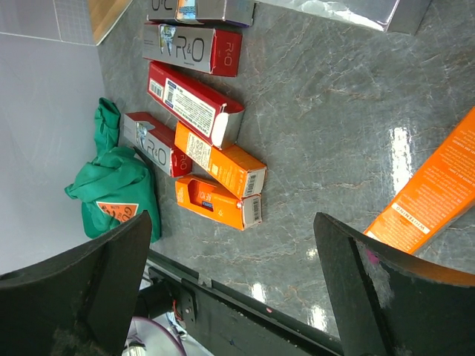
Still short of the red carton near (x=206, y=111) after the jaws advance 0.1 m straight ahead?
yes
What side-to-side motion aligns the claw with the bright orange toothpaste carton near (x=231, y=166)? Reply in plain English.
I need to move sideways to line up with the bright orange toothpaste carton near (x=231, y=166), and the move is 0.002 m left.
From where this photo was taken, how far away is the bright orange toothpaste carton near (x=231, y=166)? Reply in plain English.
The camera is separated from the bright orange toothpaste carton near (x=231, y=166) by 0.337 m.
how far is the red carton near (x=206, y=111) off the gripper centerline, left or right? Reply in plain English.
Seen from the wrist camera, the red carton near (x=206, y=111) is offset from the fingertips by 0.032 m left.
